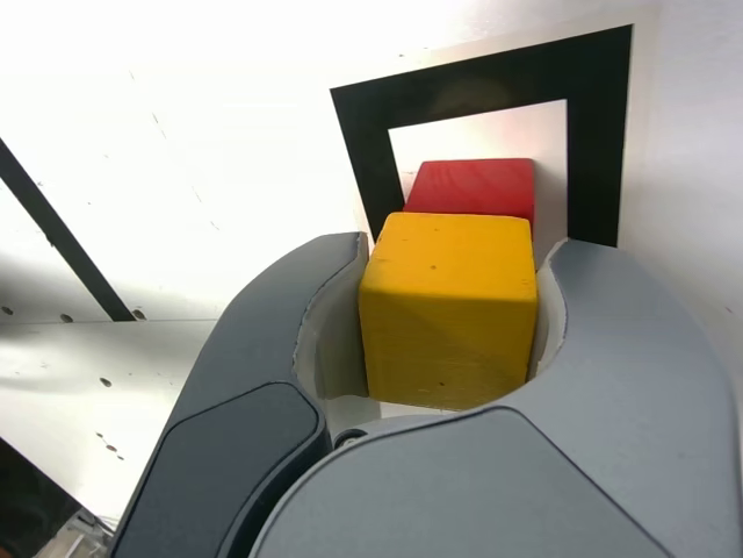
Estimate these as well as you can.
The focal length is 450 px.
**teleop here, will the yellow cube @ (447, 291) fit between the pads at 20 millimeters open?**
No

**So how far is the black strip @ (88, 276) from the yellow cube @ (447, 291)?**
24.9 centimeters

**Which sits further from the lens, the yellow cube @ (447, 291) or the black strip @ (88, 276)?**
The black strip

